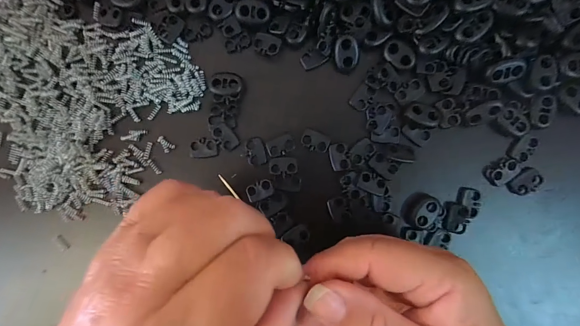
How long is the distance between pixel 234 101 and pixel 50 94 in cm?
12.1

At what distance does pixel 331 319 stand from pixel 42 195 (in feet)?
0.648

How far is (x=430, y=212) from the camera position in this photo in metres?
0.184

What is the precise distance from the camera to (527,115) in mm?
180

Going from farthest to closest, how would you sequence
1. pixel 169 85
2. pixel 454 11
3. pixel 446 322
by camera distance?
1. pixel 169 85
2. pixel 454 11
3. pixel 446 322

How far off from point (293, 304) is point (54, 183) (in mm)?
175

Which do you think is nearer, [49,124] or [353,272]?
[353,272]

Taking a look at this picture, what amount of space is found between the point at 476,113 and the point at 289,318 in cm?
15.4

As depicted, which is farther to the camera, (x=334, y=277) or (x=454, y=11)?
(x=454, y=11)

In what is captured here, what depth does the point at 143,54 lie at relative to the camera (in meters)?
0.192

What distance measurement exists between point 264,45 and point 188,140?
7.7 centimetres

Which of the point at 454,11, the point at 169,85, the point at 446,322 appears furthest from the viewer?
the point at 169,85

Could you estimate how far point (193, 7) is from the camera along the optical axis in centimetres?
18.3

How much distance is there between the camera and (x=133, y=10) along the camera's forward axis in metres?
0.190

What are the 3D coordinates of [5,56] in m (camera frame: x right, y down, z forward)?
(-0.184, -0.069, 0.194)

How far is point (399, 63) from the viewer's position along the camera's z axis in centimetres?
18.1

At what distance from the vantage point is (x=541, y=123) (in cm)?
17.8

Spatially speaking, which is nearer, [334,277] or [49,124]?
[334,277]

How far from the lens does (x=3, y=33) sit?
189 mm

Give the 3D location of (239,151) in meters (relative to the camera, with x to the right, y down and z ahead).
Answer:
(-0.033, -0.008, 0.192)

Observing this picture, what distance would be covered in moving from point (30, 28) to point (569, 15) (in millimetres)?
319

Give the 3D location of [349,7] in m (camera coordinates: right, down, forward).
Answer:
(0.035, -0.091, 0.176)

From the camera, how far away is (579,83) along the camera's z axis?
0.578 feet
